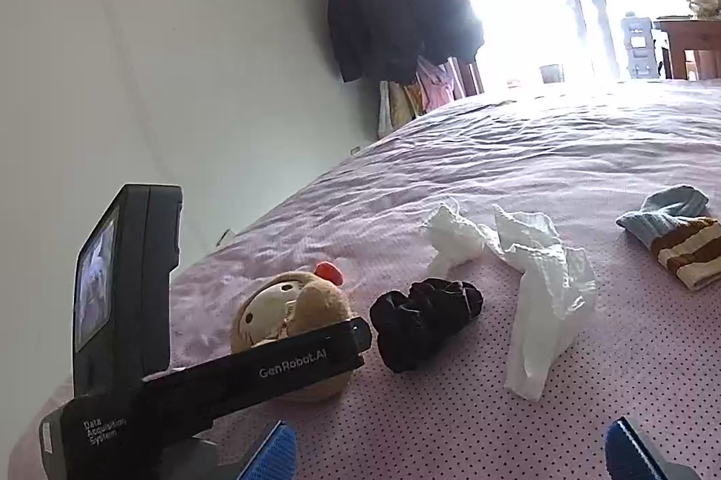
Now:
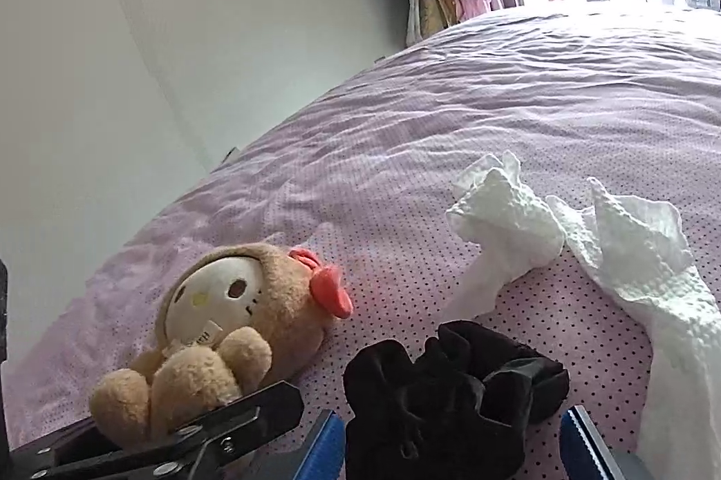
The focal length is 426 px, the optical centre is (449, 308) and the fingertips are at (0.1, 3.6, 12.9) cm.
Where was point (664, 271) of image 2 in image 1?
[534, 244]
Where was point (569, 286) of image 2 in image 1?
[488, 264]
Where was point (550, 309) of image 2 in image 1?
[477, 275]
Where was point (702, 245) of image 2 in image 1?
[572, 238]
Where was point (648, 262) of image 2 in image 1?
[524, 239]
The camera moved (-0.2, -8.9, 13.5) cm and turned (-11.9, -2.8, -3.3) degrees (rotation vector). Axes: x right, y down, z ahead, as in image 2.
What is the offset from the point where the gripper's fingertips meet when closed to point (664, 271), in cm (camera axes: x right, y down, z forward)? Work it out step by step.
Same point in image 1: (534, 244)
Lens distortion: large, but it mostly cancels out here
Corrected for the turn = (534, 244) rotated by (11.9, 2.8, 3.3) degrees = (568, 154)
Parallax in y = 154 - 271 = -117 px
Pixels from centre = 154 - 308 = -154 px
Depth = (focal length × move down - pixels from centre × move ahead) / parallax = (426 × (-8.9) - (-154) × 13.5) / (-117) = (-3791.4 - (-2079)) / (-117) = -1712.4 / (-117) = 14.6 cm
Right of the camera ≈ 8.2 cm
Down from the camera ≈ -1.4 cm
From the fingertips = (right, down, depth) - fingertips = (8.2, -1.4, 14.6) - (0.1, 3.6, 12.9) = (8.1, -5.0, 1.7) cm
Between the fingers? no
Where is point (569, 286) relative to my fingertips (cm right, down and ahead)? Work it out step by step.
Same point in image 1: (488, 264)
Lens distortion: small
Corrected for the turn = (488, 264) rotated by (11.9, 2.8, 3.3) degrees = (517, 174)
Parallax in y = 174 - 286 = -112 px
Pixels from centre = 174 - 308 = -134 px
Depth = (focal length × move down - pixels from centre × move ahead) / parallax = (426 × (-8.9) - (-134) × 13.5) / (-112) = (-3791.4 - (-1809)) / (-112) = -1982.4 / (-112) = 17.7 cm
Right of the camera = (x - centre x) × depth / focal length = (569 - 449) × 17.7 / 426 = 5.0 cm
Down from the camera = (y - centre y) × depth / focal length = (286 - 308) × 17.7 / 426 = -0.9 cm
From the fingertips = (right, down, depth) - fingertips = (5.0, -0.9, 17.7) - (0.1, 3.6, 12.9) = (4.9, -4.5, 4.8) cm
Between the fingers? no
